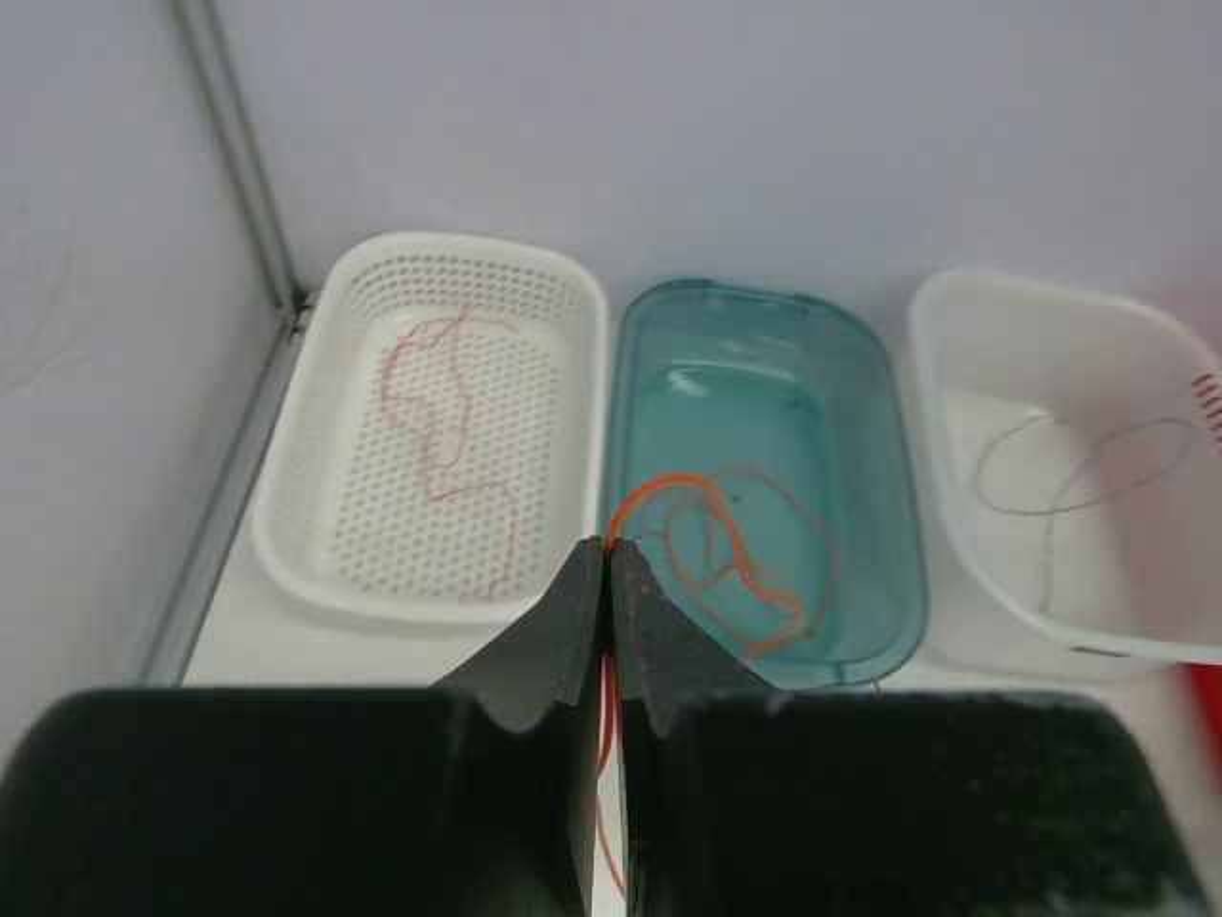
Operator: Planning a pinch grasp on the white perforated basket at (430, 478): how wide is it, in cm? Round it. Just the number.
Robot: 24
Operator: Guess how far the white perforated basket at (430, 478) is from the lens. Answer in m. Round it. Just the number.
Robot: 0.64
